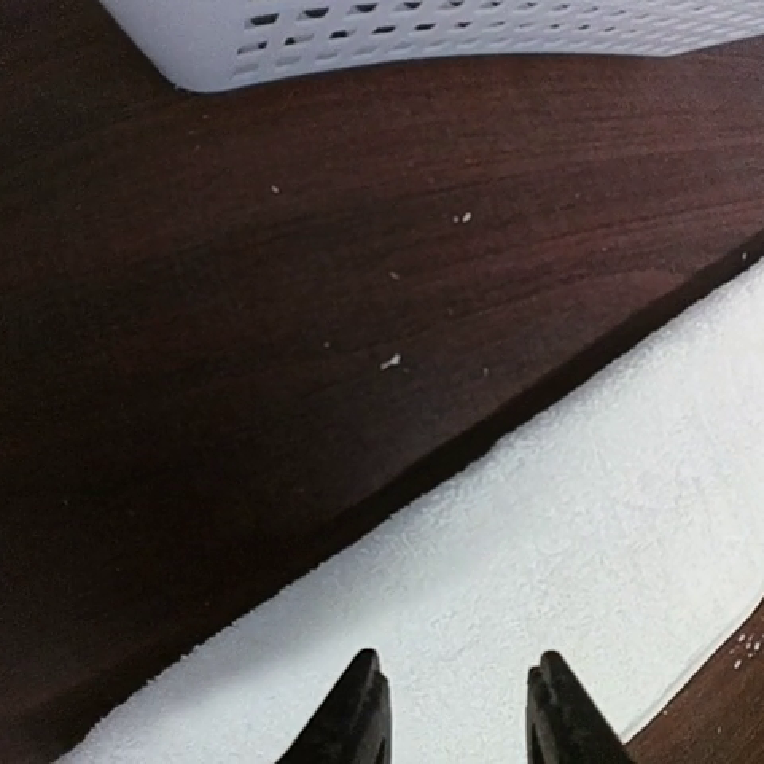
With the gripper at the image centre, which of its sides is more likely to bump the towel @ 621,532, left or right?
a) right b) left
a)
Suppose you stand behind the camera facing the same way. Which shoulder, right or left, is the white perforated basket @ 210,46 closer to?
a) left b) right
a)
